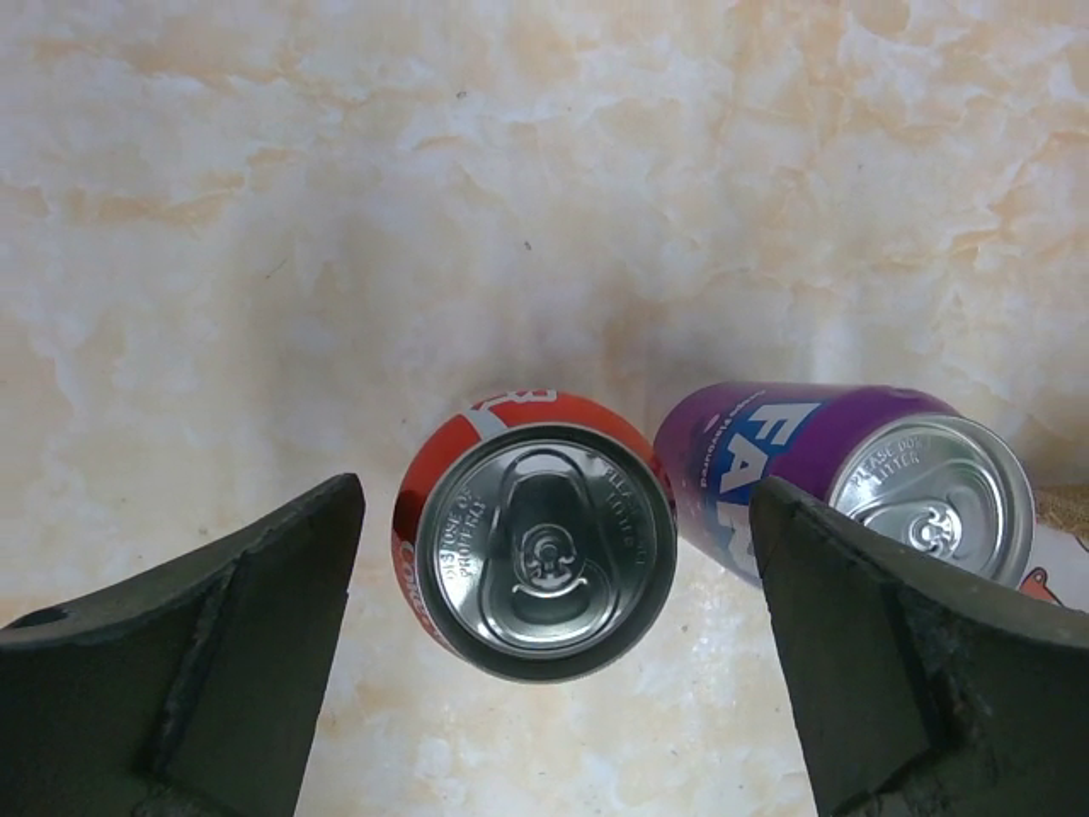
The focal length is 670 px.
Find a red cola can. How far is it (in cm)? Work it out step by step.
Pixel: (535, 531)
Endpoints: (534, 390), (534, 679)
Apparent size = 679 - 390 = 289 px
Actual size ≈ 6.2 cm
Depth = focal length · actual size / apparent size = 670 · 6.2 / 289 = 14.4 cm
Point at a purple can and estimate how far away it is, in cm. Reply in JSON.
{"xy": [890, 455], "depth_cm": 14.7}
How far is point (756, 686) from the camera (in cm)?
26.8
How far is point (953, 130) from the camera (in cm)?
26.7
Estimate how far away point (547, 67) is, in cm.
24.3
